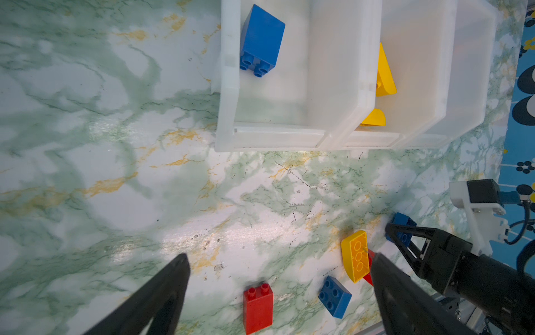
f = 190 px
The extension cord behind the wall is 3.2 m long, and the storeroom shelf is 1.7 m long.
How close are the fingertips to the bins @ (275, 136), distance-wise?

Something like 4.0 inches.

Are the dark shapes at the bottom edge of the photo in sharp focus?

No, they are blurry.

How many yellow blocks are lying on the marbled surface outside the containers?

There is one yellow block on the marbled surface outside the containers.

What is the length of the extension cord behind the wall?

The extension cord behind the wall is 3.2 m long.

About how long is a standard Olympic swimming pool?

A standard Olympic swimming pool is 50 metres long.

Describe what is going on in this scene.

Colourful toy building bricks are scattered on a marble-patterned surface and inside white plastic containers. A black robotic gripper reaches in from the right, next to some of the bricks, and dark blurry fingers show at the bottom edge. It looks like a setup for picking up or sorting bricks.

